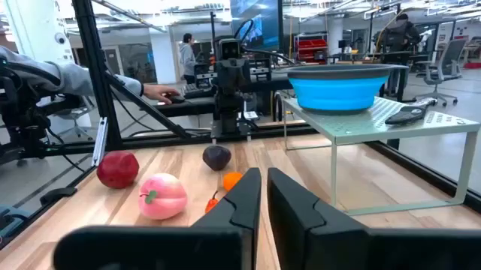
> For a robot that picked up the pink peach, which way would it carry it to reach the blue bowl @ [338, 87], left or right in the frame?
Right
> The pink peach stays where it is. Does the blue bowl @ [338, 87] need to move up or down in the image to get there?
Down
